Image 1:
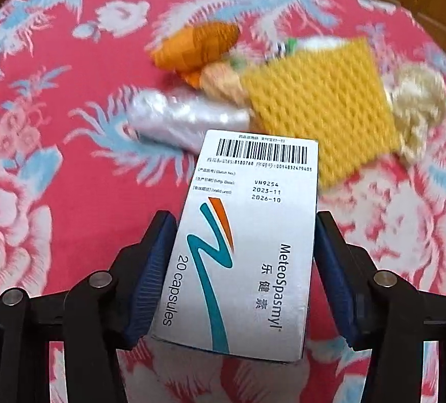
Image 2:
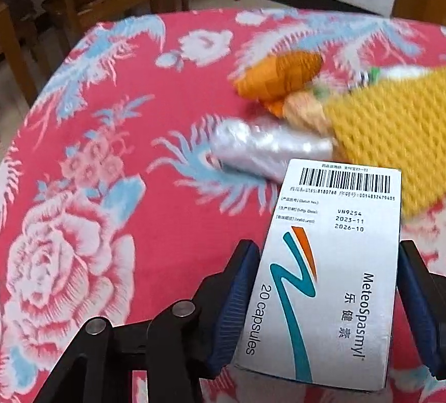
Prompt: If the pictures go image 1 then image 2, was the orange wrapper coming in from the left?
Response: yes

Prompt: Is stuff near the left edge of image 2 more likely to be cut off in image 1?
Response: yes

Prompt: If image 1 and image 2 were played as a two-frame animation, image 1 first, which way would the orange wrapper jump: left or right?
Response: right

